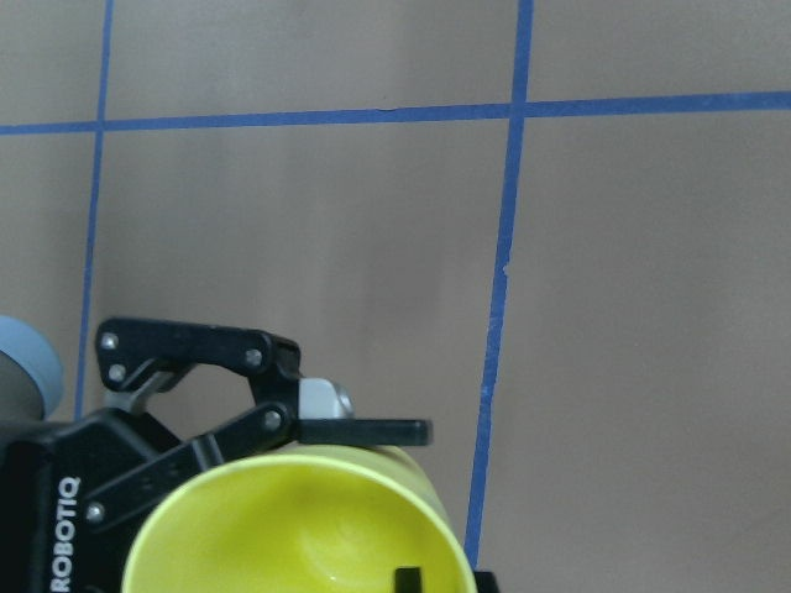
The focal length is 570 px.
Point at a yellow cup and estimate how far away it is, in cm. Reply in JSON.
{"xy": [319, 518], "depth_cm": 19.6}
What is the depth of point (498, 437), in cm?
37.9
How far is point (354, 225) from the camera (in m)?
0.426
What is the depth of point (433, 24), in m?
0.401
